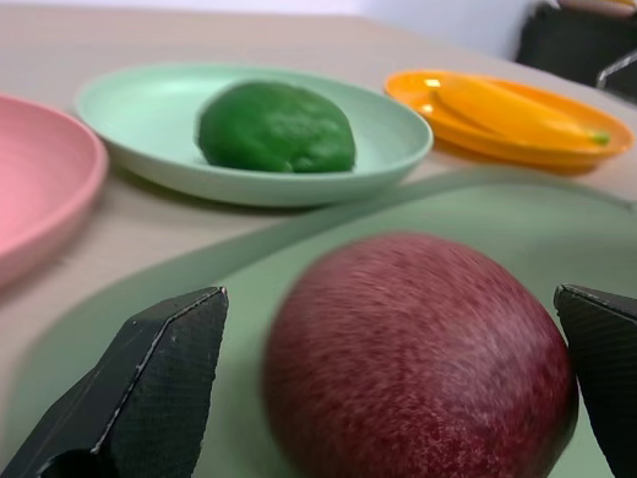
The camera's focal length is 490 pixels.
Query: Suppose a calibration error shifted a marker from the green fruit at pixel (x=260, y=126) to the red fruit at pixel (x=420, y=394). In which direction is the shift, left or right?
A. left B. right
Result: B.
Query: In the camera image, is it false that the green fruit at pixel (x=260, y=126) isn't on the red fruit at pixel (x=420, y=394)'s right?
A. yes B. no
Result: B.
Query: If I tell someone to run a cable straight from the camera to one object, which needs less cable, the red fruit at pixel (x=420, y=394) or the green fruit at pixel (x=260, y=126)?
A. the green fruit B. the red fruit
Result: B.
